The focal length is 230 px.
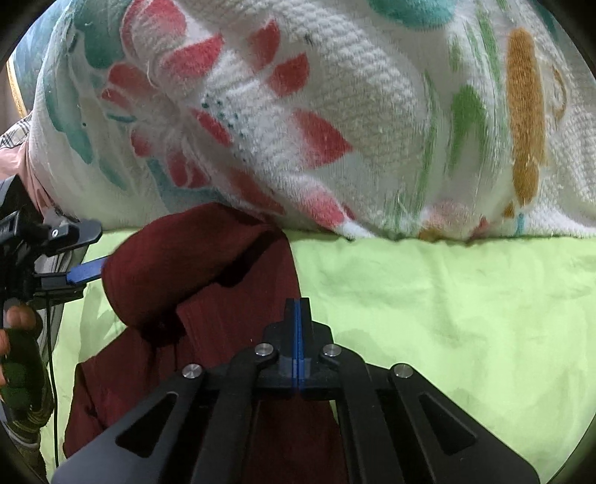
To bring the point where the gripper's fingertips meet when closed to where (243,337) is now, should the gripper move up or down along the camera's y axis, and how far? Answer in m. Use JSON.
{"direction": "down", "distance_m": 0.020}

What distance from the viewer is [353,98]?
113mm

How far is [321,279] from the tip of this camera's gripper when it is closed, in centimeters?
4.1

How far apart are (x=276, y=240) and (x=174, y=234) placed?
0.259ft

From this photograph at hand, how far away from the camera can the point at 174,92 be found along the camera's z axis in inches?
4.64

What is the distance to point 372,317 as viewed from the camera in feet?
0.460

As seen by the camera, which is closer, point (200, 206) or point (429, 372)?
point (429, 372)

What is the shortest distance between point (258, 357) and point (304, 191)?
121mm

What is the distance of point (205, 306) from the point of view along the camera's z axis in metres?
0.139

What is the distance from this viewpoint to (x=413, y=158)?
5.05 inches

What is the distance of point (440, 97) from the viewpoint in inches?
3.68

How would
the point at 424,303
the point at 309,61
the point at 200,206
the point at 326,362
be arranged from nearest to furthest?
1. the point at 326,362
2. the point at 309,61
3. the point at 424,303
4. the point at 200,206

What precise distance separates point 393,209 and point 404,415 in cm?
14.4

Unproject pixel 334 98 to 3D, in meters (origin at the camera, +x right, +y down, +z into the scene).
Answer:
(0.023, -0.088, 0.115)

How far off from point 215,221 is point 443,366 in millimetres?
183

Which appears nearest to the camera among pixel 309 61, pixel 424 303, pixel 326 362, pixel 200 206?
pixel 326 362

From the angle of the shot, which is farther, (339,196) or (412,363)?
(339,196)

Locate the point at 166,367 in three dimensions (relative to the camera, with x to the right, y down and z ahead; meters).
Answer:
(-0.100, 0.094, 0.140)

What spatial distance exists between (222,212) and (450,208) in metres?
0.173

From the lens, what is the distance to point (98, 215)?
0.288 m

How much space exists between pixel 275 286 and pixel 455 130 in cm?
16.1

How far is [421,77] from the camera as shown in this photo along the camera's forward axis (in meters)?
0.089

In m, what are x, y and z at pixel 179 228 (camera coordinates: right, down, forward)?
(-0.080, -0.012, 0.144)

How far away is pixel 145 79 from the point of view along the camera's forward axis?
0.108m

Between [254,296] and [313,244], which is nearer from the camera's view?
[254,296]

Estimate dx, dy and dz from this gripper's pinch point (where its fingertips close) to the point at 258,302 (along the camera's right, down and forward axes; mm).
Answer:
(-26, 1, 23)

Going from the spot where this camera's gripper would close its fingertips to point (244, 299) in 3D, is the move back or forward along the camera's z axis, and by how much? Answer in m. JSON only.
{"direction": "forward", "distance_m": 0.022}
